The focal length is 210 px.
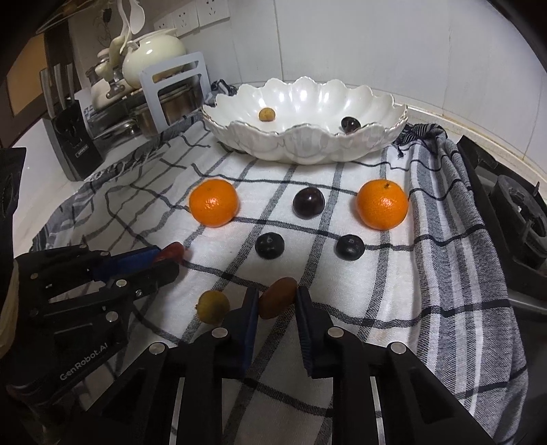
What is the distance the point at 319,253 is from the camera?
15.9 centimetres

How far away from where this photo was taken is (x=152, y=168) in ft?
0.92

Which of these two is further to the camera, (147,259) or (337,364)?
(147,259)

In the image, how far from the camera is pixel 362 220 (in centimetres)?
16.9

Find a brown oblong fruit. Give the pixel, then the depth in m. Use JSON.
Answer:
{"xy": [278, 297], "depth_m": 0.117}

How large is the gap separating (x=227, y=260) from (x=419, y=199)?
18.2cm

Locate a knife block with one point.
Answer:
(74,143)

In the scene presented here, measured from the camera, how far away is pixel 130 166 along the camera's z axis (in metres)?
0.31

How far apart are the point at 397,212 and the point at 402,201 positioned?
0.01m

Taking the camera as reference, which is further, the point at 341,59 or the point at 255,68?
the point at 255,68

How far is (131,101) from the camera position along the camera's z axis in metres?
0.30

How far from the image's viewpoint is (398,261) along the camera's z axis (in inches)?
5.66

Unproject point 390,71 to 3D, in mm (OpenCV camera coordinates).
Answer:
(210, -304, 258)

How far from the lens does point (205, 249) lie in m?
0.17

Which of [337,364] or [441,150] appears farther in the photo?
[441,150]

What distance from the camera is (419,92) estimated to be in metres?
0.26

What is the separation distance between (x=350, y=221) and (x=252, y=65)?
422 millimetres

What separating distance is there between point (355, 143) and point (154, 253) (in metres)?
0.20

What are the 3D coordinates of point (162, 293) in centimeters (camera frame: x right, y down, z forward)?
(-9.2, 4.7, 14.7)

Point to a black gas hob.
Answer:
(512, 218)
